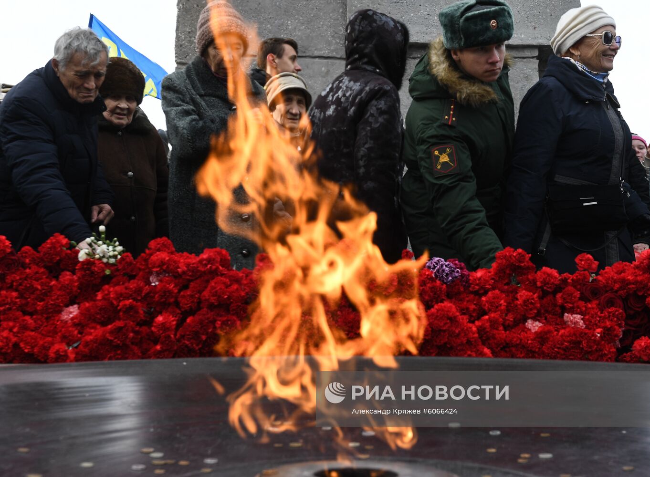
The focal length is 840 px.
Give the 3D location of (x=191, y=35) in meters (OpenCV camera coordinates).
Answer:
(-0.98, -1.49, 6.16)

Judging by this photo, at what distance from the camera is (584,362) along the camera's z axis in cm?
292

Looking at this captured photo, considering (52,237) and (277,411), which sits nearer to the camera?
(277,411)

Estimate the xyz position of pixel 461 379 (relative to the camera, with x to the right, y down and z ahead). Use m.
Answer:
(0.42, 0.44, 2.62)

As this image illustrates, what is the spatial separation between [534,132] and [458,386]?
5.44 ft

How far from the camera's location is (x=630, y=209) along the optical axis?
412 centimetres

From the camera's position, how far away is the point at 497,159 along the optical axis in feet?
12.4

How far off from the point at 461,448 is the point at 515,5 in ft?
16.2

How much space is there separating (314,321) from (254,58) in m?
3.31

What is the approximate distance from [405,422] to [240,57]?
267 cm

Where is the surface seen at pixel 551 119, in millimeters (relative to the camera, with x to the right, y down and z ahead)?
(1026, -537, 3812)

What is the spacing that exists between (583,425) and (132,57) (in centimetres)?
976

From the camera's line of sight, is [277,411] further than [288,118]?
No

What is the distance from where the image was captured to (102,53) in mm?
3852

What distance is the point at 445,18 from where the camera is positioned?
12.2ft

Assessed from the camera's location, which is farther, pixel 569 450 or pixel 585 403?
pixel 585 403

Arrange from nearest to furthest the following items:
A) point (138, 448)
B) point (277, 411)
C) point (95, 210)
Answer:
point (138, 448)
point (277, 411)
point (95, 210)

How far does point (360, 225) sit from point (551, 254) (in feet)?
2.94

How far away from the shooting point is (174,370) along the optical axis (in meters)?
2.79

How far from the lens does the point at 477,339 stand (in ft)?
11.0

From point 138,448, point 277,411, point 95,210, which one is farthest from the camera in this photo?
point 95,210

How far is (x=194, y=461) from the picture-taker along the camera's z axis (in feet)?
6.29

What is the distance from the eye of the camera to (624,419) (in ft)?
7.55
